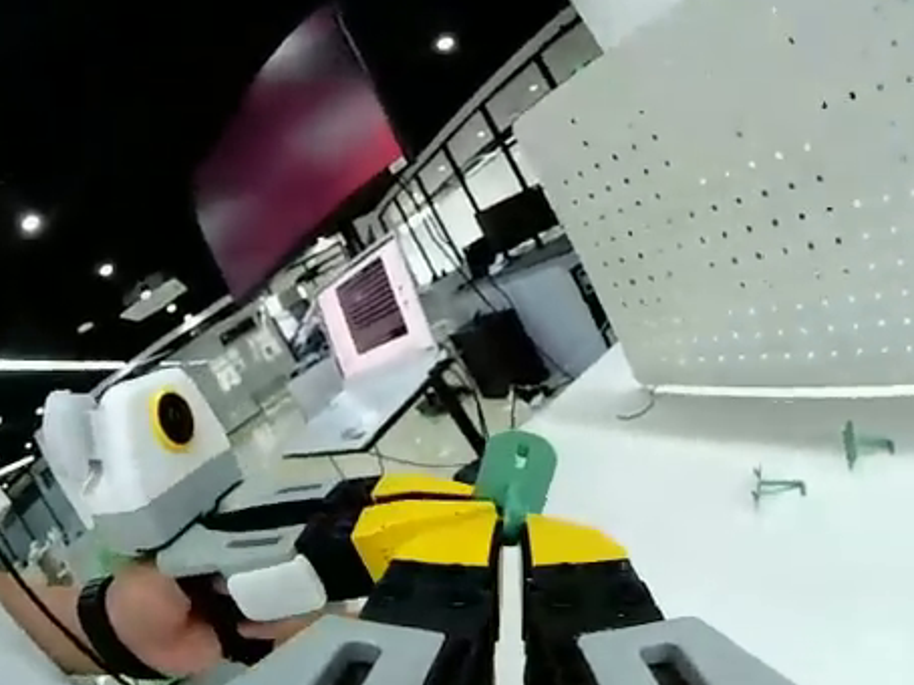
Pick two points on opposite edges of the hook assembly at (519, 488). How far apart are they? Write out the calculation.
True span ~ 2.4 cm
Edge pixels: (476, 475), (546, 497)
Span in pixels = sqrt((546 - 476)**2 + (497 - 475)**2) = 73 px
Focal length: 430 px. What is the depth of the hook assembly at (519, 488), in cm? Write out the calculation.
Distance from the camera = focal length * true span / span in pixels = 430 * 2.4 / 73 = 14.1 cm
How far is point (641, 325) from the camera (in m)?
0.478
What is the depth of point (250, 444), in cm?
439.8
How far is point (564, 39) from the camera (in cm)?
322.2
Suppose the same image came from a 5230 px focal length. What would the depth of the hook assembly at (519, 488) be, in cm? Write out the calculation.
Distance from the camera = focal length * true span / span in pixels = 5230 * 2.4 / 73 = 171.9 cm
